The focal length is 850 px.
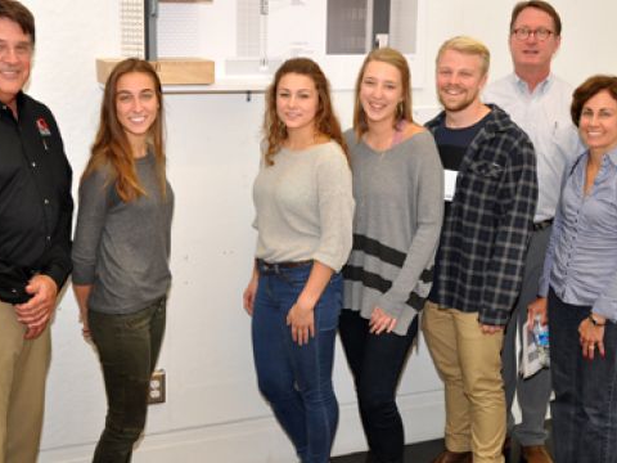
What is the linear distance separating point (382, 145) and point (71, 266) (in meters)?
1.09

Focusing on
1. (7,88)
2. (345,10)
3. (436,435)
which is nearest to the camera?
(7,88)

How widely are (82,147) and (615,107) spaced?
1884mm

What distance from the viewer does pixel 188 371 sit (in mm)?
3484

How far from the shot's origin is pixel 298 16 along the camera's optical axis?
3.32 m

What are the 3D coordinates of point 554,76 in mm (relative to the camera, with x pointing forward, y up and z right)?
(3347, 615, 977)

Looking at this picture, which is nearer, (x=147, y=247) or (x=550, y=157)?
(x=147, y=247)

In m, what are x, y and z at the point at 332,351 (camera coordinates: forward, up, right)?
(2.91, -0.41, 0.08)

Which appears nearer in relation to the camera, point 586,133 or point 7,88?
point 7,88

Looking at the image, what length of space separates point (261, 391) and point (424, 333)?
660 mm

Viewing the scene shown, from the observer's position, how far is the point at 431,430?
13.1 feet

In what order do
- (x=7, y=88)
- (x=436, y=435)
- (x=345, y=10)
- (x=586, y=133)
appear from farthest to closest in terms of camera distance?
1. (x=436, y=435)
2. (x=345, y=10)
3. (x=586, y=133)
4. (x=7, y=88)

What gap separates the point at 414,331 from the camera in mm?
2982

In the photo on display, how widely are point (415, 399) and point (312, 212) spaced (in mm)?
1509

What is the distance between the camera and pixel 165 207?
2.69m

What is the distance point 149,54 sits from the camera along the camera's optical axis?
2.93 m

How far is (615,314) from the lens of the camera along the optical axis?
2861 millimetres

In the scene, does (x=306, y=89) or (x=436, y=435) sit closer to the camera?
(x=306, y=89)

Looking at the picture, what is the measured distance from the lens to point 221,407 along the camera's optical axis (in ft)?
11.7

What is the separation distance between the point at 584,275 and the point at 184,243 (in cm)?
151

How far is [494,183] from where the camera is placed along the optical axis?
9.38 ft

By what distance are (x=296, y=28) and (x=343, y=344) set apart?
1.24m

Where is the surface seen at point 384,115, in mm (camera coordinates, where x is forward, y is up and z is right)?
(2823, 387, 255)
